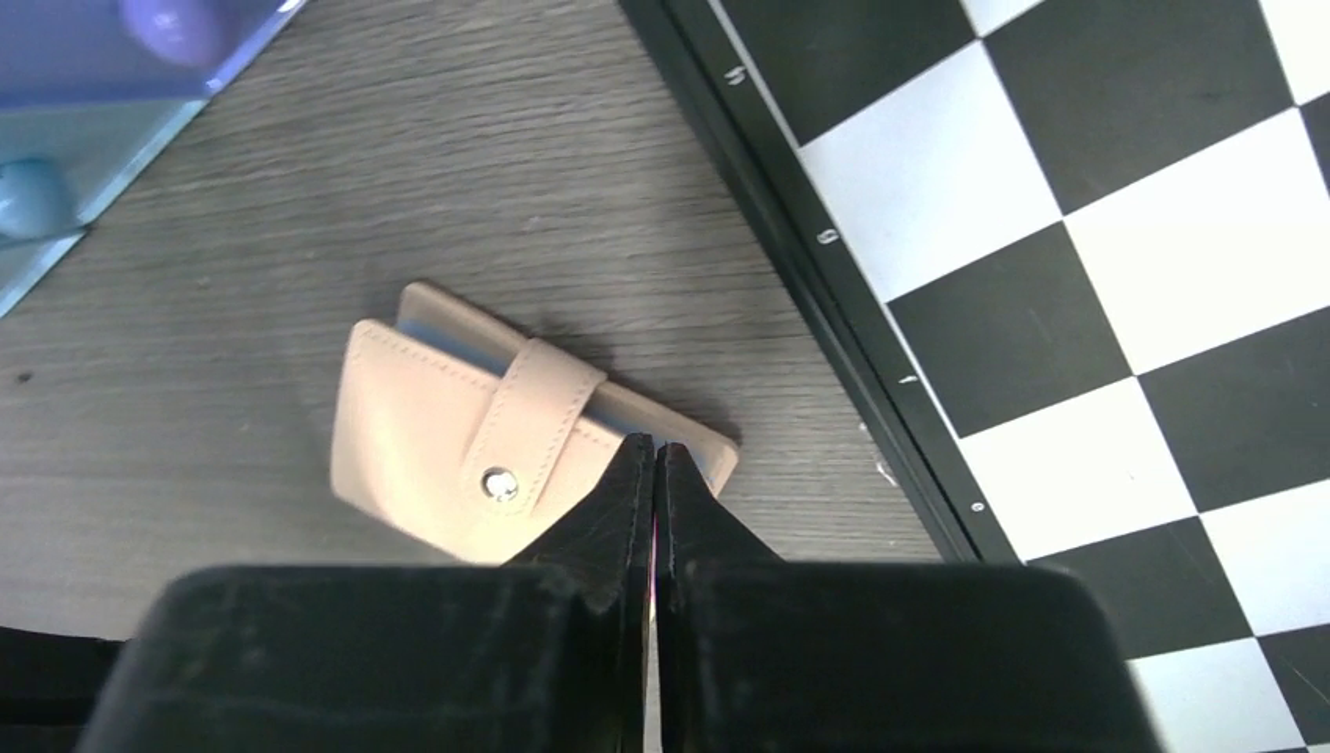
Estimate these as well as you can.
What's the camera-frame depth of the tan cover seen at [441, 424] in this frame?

182 mm

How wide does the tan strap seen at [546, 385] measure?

21 mm

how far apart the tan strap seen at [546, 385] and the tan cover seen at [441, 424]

34 mm

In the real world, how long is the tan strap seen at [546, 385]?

47 mm

